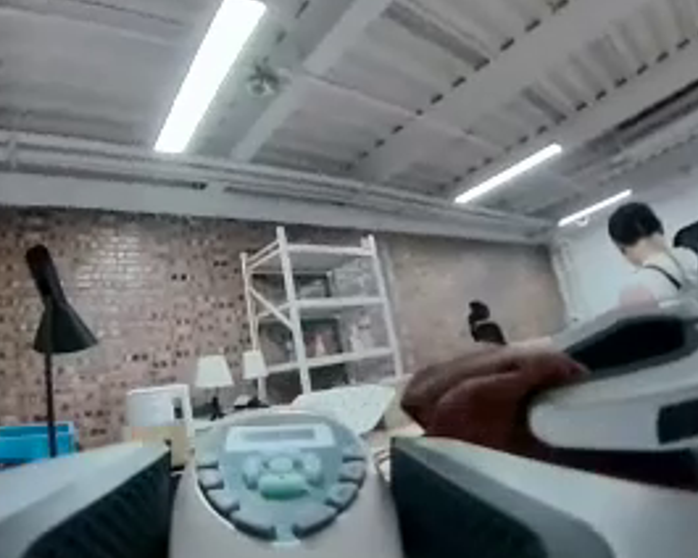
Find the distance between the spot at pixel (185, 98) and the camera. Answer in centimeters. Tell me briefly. Along the camera's viewing axis, the spot at pixel (185, 98) is 177.5 cm out.
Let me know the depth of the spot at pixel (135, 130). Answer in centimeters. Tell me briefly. From the lens, the spot at pixel (135, 130) is about 263.6 cm away.
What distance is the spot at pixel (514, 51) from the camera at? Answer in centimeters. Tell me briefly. The spot at pixel (514, 51) has a depth from the camera of 282.2 cm.
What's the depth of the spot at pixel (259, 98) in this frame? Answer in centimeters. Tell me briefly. Along the camera's viewing axis, the spot at pixel (259, 98) is 248.3 cm out.
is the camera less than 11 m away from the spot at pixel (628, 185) yes
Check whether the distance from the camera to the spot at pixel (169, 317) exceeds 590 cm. no
